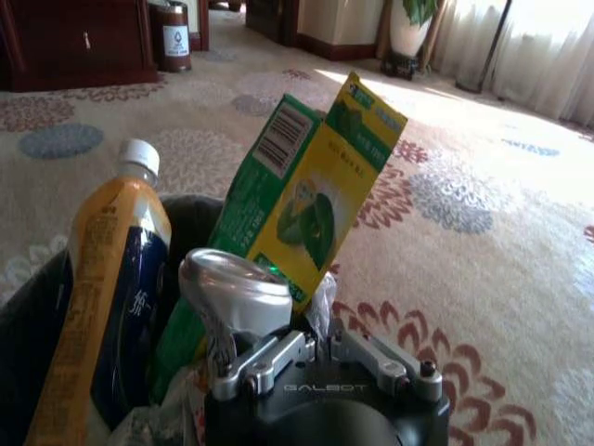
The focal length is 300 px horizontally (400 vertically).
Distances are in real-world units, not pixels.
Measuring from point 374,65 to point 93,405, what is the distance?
2843mm

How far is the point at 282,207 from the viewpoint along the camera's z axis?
16.3 centimetres

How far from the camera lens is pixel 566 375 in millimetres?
662

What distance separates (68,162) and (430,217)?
3.954 ft

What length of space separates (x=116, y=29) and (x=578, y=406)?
1.932 metres

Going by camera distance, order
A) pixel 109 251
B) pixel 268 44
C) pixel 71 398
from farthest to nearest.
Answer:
1. pixel 268 44
2. pixel 109 251
3. pixel 71 398

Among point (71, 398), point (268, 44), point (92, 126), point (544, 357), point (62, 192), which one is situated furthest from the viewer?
point (268, 44)

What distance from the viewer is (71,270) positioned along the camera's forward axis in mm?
171

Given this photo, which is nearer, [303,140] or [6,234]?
[303,140]

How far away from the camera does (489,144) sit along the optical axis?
1.626m

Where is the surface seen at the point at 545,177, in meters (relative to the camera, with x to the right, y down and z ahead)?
(1.141, -0.184, 1.413)

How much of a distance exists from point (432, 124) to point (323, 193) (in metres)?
1.788

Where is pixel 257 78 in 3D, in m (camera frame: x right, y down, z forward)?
(-0.278, -0.709, 1.896)

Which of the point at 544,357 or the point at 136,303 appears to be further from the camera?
the point at 544,357

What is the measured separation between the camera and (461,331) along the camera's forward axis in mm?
706

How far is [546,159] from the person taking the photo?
1.574 meters

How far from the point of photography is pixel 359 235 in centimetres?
90.7

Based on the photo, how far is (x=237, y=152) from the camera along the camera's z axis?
3.833ft

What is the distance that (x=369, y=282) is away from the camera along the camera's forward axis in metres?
0.780

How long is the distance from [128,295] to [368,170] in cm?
14.4

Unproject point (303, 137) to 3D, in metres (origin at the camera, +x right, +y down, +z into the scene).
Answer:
(0.001, -0.038, 0.167)

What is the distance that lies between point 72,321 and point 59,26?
1.637 metres

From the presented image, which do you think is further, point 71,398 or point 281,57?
point 281,57
